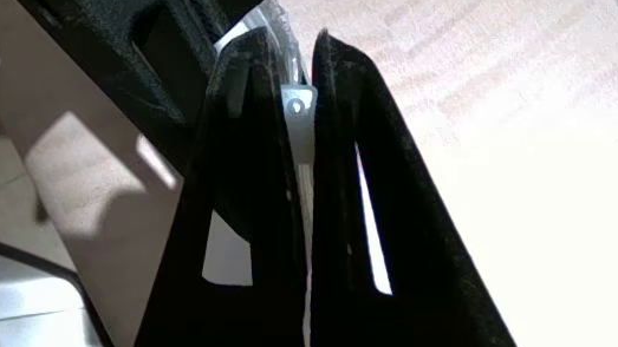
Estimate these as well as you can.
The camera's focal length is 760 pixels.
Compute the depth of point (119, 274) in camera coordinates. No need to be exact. approx. 0.25 m
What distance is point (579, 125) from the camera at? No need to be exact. approx. 0.27 m
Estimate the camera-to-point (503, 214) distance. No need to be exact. approx. 0.26 m
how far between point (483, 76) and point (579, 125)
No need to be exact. approx. 0.04 m
